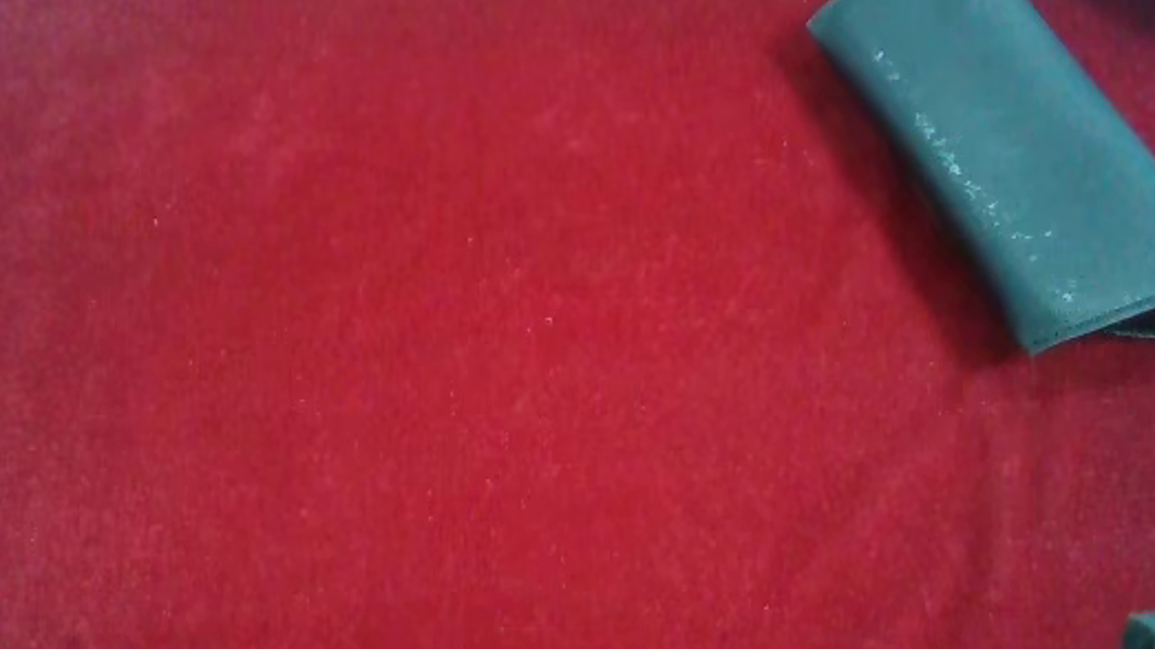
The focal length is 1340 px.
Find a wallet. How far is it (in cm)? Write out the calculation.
Pixel: (1012, 131)
Edge pixels: (945, 214), (1110, 103)
Apparent size = √((1110 − 945)² + (214 − 103)²) = 199 px
Actual size ≈ 6.7 cm
Distance from the camera = focal length × actual size ÷ apparent size = 1340 × 6.7 ÷ 199 = 45.1 cm
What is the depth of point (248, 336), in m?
0.443
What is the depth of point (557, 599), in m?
0.391
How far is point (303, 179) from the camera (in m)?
0.481
